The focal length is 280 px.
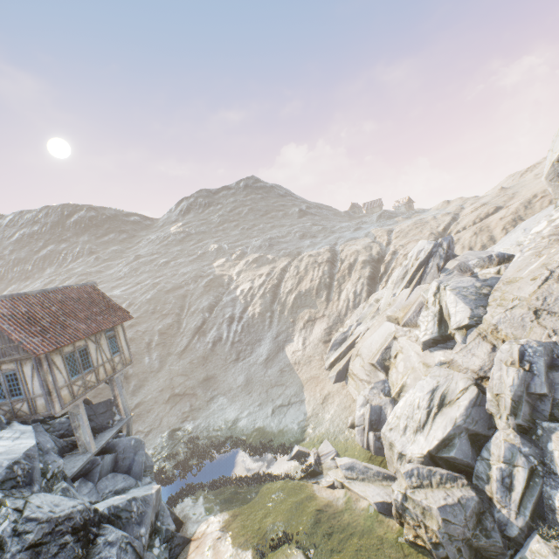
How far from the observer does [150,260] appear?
75375 millimetres

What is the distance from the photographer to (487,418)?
45.9ft

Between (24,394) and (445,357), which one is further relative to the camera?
(445,357)

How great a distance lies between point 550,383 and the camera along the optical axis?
1223 centimetres

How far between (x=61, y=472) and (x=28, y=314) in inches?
306

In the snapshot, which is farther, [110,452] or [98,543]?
[110,452]

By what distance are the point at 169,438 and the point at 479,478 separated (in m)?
24.3

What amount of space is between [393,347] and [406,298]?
5.25 m

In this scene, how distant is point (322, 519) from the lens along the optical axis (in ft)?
46.3

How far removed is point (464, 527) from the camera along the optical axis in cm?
1082

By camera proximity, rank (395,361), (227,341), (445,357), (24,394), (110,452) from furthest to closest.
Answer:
(227,341), (395,361), (445,357), (110,452), (24,394)

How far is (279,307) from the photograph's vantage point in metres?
42.4

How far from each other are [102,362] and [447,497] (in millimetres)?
18676

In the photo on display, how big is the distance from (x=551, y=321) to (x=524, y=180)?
48991mm

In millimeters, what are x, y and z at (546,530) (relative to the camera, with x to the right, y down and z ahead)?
(9763, 9188, 10227)

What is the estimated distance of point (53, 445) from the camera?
13.2 m

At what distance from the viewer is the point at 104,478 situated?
15.0 m

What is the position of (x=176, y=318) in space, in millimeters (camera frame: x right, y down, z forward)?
(-16959, 6423, 46188)

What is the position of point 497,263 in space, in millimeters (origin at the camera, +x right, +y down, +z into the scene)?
(15642, -1160, 20062)

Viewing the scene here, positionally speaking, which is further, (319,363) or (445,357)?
(319,363)

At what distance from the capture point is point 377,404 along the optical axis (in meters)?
20.2

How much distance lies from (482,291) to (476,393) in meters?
7.37

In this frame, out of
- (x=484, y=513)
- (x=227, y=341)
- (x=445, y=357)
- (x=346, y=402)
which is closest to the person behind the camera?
(x=484, y=513)
